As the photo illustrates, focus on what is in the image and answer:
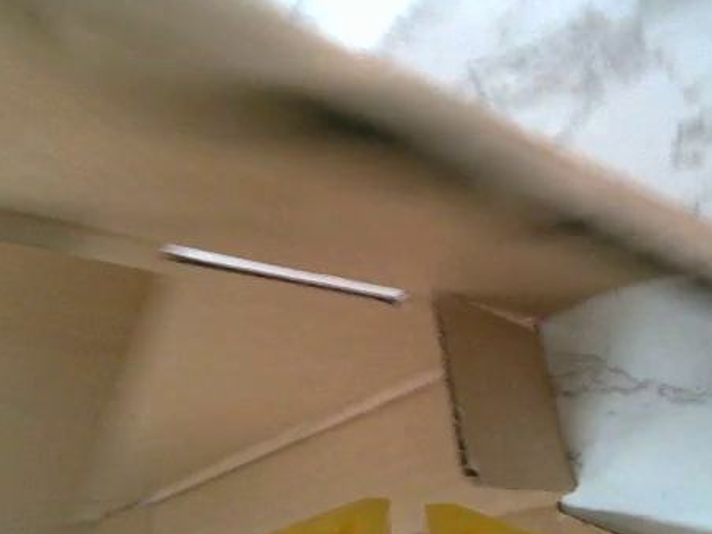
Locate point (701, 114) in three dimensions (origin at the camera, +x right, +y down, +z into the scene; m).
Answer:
(0.086, -0.038, 0.150)

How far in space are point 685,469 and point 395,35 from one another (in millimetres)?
205

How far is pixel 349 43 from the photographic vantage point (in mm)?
297

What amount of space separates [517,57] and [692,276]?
0.099 metres

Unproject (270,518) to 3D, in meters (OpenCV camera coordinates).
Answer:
(-0.033, 0.099, 0.243)

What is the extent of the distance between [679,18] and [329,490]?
0.606 feet

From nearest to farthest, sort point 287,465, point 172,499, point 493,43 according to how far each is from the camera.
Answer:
point 493,43 < point 287,465 < point 172,499

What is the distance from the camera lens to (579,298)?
16.4 cm

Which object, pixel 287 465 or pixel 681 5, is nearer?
pixel 681 5

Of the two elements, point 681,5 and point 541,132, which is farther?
point 541,132

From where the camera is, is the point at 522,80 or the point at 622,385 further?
the point at 522,80

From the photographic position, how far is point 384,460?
0.204 metres

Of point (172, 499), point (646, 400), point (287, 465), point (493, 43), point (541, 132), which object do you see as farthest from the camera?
point (172, 499)

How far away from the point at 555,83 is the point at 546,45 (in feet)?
0.051

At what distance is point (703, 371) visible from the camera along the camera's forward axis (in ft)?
0.445

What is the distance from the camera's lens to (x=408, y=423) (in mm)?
201

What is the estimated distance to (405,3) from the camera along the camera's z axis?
26.7 centimetres

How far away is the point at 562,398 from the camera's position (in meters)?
0.164

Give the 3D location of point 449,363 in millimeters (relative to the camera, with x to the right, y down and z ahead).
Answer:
(22, 23, 147)

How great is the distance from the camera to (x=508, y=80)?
0.207m

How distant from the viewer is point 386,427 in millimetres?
208

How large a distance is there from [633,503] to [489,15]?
16.8 cm

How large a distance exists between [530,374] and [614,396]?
0.022m
